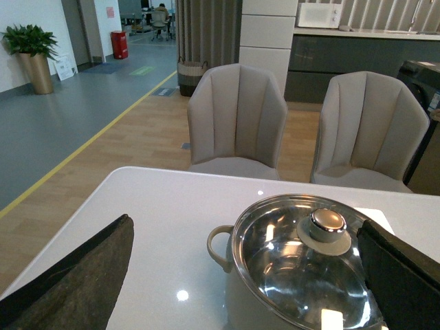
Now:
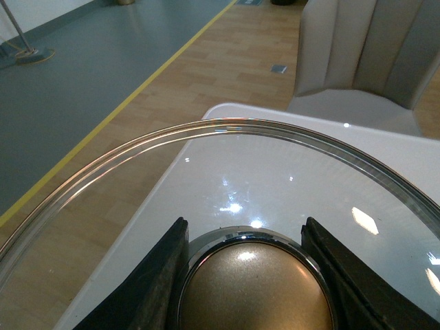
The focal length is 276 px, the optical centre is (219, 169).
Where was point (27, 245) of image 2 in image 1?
out of view
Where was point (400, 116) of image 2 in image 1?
[267, 173]
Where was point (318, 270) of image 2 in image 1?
on the gripper
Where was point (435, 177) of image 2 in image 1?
[255, 199]
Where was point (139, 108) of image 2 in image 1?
[55, 186]
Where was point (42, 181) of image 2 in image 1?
out of view
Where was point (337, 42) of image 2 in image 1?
[217, 124]
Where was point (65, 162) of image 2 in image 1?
out of view
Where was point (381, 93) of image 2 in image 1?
[255, 158]
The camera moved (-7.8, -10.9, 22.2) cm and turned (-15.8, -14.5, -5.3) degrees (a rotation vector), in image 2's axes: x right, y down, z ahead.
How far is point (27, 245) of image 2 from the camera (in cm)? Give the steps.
In image 1: out of view, so can't triangulate
Depth ≈ 13.8 cm
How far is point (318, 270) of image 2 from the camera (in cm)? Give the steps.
In image 1: it moves with the camera, so can't triangulate
Depth ≈ 8.1 cm
